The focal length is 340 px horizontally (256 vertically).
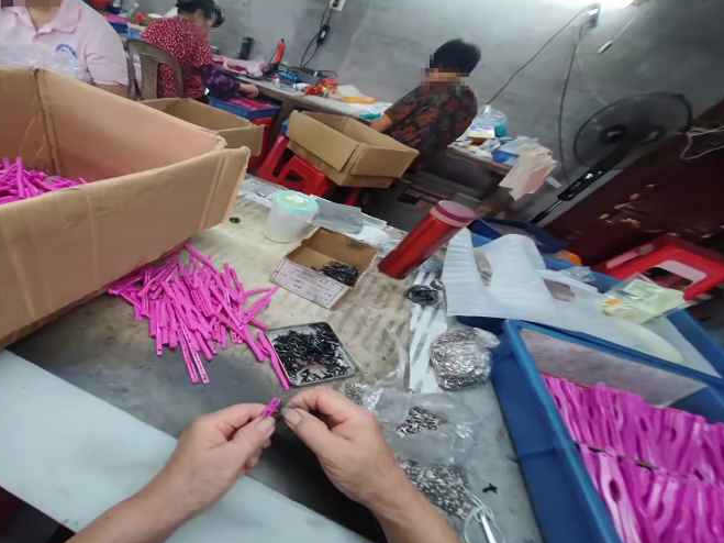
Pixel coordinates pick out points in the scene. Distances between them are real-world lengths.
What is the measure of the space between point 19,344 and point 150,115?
15.21 inches

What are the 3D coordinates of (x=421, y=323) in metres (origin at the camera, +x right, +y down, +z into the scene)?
(0.085, 0.110, 0.607)

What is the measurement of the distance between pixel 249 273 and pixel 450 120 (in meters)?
1.604

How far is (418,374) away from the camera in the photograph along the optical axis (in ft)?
1.665

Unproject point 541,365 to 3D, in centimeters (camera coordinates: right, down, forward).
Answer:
(24.6, 18.1, 61.1)

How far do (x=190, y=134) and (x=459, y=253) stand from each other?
53.9cm

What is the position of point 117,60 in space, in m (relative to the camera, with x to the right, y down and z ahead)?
(-0.729, -0.872, 0.867)

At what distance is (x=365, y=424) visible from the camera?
0.888 feet

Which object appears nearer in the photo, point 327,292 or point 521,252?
point 327,292

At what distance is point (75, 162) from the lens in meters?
0.438

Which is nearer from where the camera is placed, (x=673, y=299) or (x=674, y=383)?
(x=674, y=383)

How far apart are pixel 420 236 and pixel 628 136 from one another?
2004 mm

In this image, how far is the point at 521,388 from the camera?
0.497m

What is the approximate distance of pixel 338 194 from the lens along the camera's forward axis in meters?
2.256

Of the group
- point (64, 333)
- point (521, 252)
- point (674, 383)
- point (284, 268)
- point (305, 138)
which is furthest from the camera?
point (305, 138)

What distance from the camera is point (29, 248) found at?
16.8 cm

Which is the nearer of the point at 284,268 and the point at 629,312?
the point at 284,268

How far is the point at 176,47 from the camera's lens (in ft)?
5.008

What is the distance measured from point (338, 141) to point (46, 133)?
3.598 feet

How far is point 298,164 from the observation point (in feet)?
5.131

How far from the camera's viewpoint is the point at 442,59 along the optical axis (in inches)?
68.35

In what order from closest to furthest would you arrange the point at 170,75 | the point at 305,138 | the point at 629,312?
1. the point at 629,312
2. the point at 305,138
3. the point at 170,75

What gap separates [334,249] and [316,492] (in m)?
0.454
